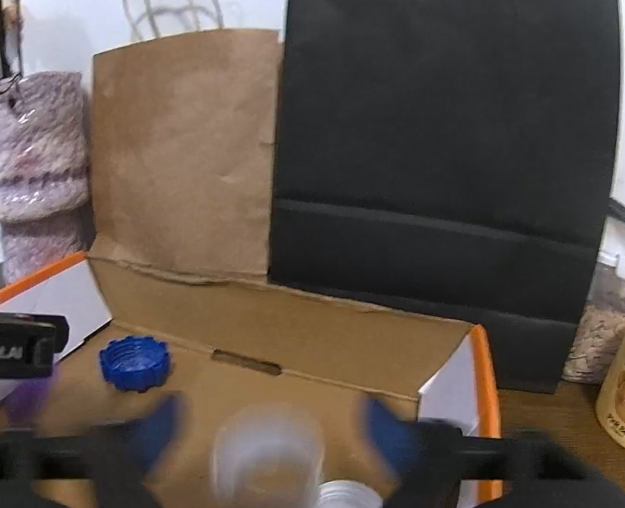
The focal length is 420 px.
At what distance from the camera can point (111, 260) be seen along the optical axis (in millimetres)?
342

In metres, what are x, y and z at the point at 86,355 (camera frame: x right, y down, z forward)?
(-0.187, 0.081, 0.314)

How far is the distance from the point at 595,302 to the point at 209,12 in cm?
44.9

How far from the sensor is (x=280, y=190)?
31.4 centimetres

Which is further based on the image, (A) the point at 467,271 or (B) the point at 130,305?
(B) the point at 130,305

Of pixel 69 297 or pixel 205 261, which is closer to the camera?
pixel 69 297

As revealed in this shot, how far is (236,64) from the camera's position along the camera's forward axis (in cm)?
34.2

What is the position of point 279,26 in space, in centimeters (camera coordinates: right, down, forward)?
(-2.8, -22.2, 37.6)

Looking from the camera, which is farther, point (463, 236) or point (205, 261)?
point (205, 261)

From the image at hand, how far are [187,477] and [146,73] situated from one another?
0.347m

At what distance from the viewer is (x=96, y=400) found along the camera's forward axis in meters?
0.267

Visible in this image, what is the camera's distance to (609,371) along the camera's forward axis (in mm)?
288

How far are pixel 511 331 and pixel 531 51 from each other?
0.212 metres

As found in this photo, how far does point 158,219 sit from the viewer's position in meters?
0.382

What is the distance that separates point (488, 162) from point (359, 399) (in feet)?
0.633

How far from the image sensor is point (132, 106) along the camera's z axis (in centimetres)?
37.2

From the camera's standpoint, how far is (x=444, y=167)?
28.9 centimetres
